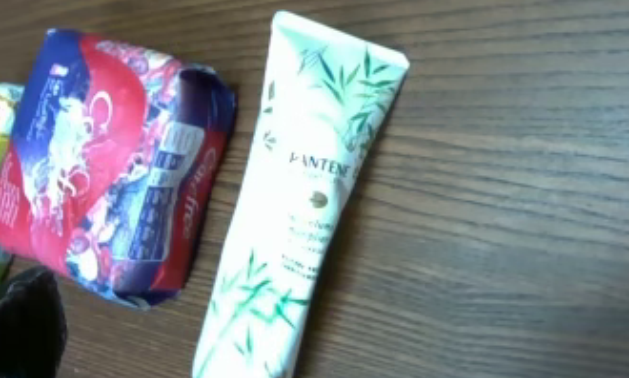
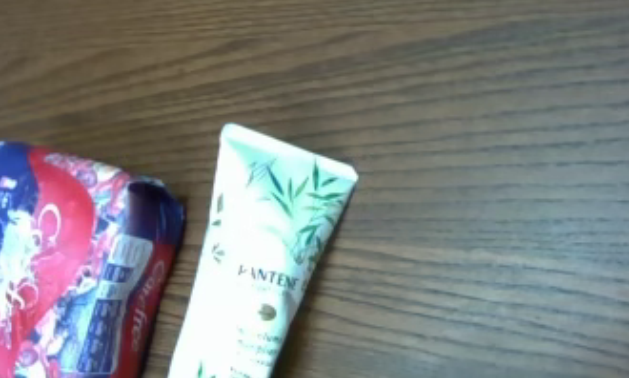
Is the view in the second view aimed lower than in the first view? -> no
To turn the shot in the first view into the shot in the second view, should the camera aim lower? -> no
